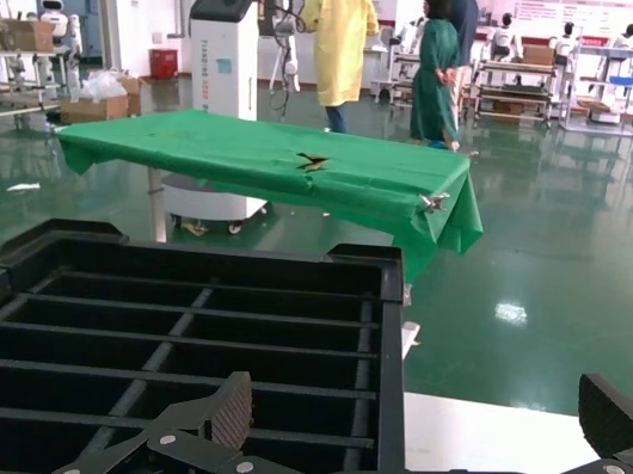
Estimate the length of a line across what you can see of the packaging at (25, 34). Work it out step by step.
Real span ≈ 24.2 cm
Edges: (25, 50), (26, 21)
Span in pixels = √((26 - 25)² + (50 - 21)²) = 29 px
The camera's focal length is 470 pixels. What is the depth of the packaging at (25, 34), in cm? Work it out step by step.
Depth = focal length × real span / span in pixels = 470 × 24.2 / 29 = 392.2 cm
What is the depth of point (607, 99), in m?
5.921
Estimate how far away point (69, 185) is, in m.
3.002
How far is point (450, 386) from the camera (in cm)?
158.6
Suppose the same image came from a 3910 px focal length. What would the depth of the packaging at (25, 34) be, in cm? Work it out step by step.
Depth = focal length × real span / span in pixels = 3910 × 24.2 / 29 = 3262.8 cm
